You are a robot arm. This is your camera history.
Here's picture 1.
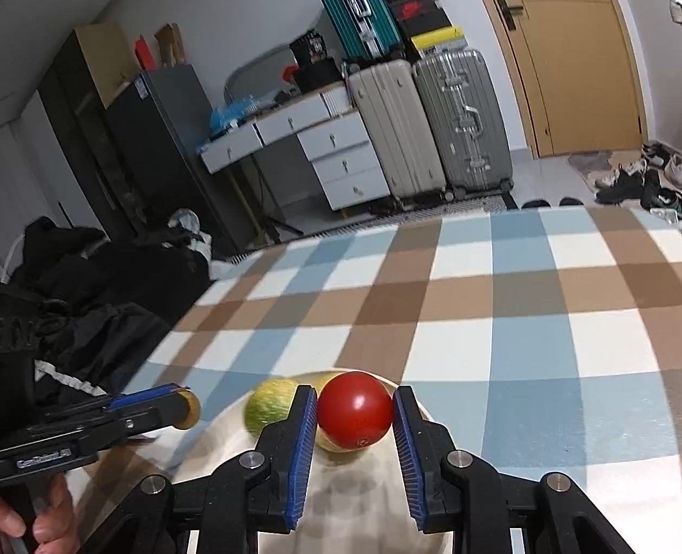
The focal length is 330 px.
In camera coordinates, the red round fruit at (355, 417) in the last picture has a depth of 11.3 cm.
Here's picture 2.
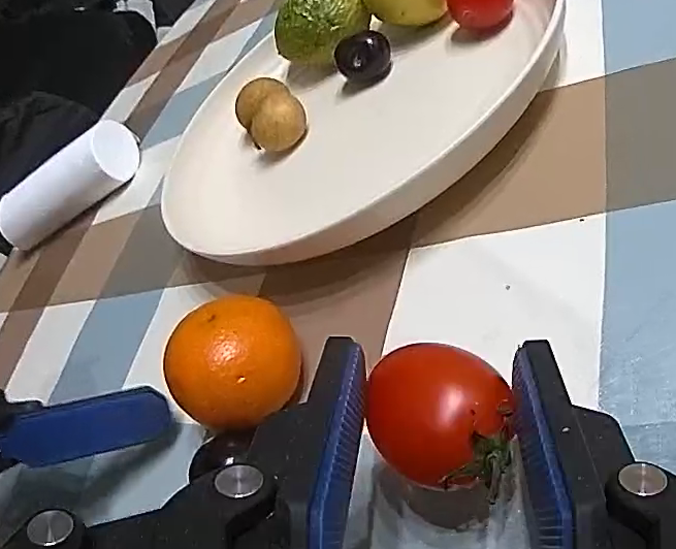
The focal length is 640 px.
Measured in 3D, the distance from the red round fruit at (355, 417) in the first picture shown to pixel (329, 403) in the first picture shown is 1.1 cm.
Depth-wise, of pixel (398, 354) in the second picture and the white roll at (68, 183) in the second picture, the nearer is pixel (398, 354) in the second picture.
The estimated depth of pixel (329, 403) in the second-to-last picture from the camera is 11.8 cm.
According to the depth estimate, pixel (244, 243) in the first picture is 220.6 cm from the camera.
